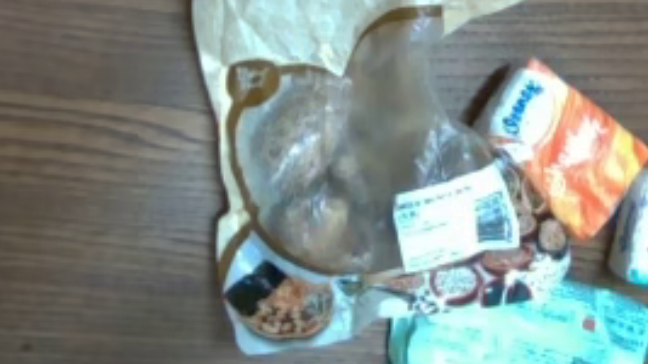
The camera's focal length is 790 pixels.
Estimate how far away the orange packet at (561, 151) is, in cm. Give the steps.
True span ≈ 7.5 cm
Opposite edges: (495, 98), (620, 199)
Span in the image = √((620 - 495)² + (199 - 98)²) = 161 px
Depth = focal length · true span / span in the image = 790 · 7.5 / 161 = 36.8 cm
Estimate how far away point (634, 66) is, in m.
0.391
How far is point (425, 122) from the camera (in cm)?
30.5
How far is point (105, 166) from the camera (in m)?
0.329
